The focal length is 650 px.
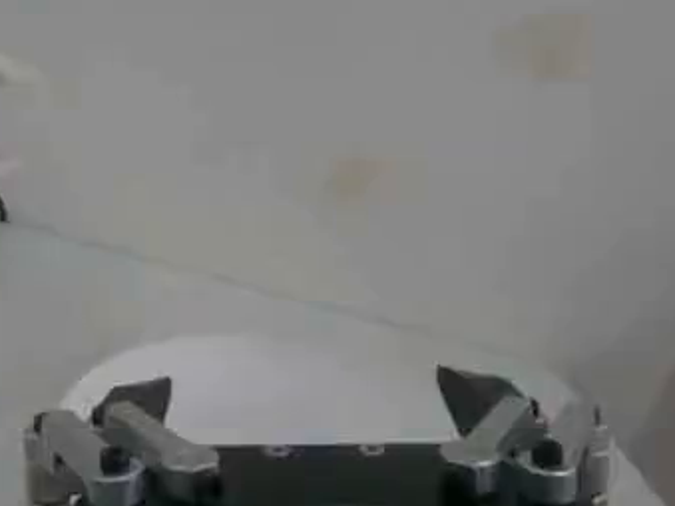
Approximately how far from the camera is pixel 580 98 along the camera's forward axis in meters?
0.659

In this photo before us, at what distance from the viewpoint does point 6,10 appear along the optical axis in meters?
0.637

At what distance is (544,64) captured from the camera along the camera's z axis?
650 mm

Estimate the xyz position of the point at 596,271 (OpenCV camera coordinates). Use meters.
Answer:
(0.268, 0.019, 0.704)

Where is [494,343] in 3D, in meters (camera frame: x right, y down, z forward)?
(0.168, 0.097, 0.724)

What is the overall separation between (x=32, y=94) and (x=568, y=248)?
0.586 metres

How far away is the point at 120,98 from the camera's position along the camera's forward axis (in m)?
0.657

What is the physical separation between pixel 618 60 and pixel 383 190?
258 millimetres

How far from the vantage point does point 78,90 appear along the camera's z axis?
2.149 ft

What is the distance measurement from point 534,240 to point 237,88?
1.131ft

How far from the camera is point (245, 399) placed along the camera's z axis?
17.37 inches

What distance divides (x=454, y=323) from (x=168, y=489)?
2.025 ft

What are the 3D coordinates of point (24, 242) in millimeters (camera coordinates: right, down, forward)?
(-322, -11, 641)

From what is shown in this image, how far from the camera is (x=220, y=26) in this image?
64.0 centimetres

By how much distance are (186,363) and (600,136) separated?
472mm

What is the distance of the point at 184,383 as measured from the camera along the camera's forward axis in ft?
1.387

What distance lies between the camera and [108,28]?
2.099 feet

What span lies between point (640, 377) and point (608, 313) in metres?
0.083
